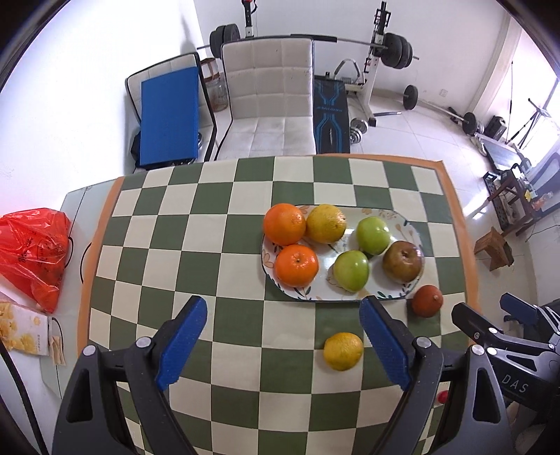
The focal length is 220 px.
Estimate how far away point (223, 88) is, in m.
1.527
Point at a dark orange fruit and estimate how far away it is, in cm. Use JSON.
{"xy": [427, 301], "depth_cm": 25.8}
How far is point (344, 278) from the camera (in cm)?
28.1
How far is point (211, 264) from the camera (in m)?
0.343
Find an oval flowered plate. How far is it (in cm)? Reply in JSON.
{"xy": [399, 219], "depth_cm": 33.5}
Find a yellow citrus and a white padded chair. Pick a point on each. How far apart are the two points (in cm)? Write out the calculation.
Yellow citrus: at (326, 224), depth ≈ 29.5 cm
White padded chair: at (270, 102), depth ≈ 84.7 cm
Offset across the image ≈ 61.8 cm
Depth offset = 84.7 - 29.5 = 55.2 cm
Distance = √(offset across the image² + depth offset²) = √(61.8² + 55.2²) = 82.9 cm
